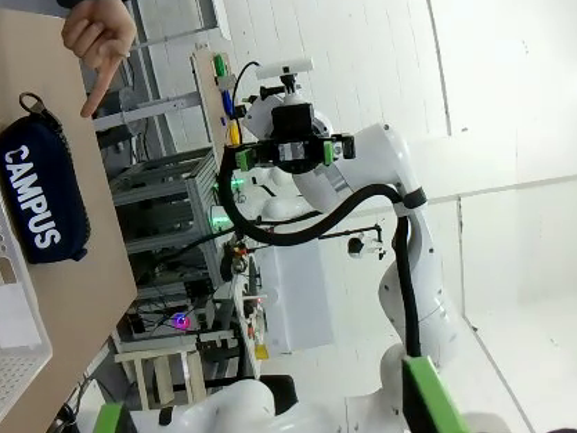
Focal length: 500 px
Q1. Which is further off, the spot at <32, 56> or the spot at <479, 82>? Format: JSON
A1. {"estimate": "spot at <479, 82>"}

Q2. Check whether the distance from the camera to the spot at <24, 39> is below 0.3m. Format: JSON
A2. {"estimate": false}

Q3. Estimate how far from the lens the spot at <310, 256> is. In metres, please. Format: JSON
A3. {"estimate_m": 2.11}

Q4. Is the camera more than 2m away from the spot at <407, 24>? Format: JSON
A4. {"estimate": true}

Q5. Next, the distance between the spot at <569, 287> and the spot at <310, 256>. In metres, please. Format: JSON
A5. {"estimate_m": 2.75}

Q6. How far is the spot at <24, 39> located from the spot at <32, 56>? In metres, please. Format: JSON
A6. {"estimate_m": 0.03}

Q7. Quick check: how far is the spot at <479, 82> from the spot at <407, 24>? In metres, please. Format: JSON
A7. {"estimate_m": 0.66}

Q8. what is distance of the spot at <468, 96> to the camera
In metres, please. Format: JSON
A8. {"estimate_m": 3.41}

